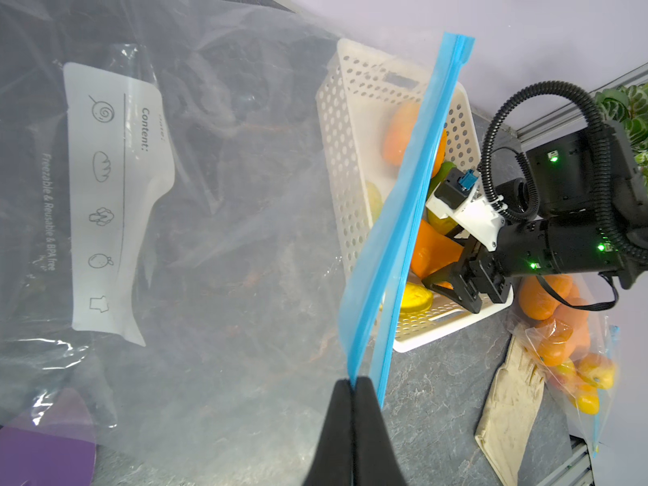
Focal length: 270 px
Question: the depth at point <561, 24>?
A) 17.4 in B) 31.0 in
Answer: A)

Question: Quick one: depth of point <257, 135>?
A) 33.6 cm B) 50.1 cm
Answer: A)

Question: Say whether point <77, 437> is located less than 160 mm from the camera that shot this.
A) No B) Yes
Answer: A)

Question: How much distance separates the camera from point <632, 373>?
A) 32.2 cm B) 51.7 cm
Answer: B)

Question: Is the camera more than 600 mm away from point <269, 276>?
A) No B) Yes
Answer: A)

